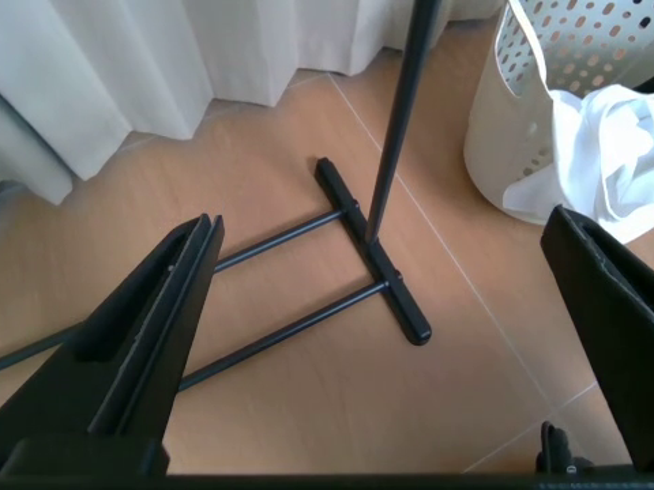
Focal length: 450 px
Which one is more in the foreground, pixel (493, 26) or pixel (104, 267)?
Pixel (104, 267)
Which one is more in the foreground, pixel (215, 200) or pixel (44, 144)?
Pixel (44, 144)
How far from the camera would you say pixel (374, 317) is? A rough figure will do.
0.79 m
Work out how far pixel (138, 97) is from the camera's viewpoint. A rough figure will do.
0.79 m
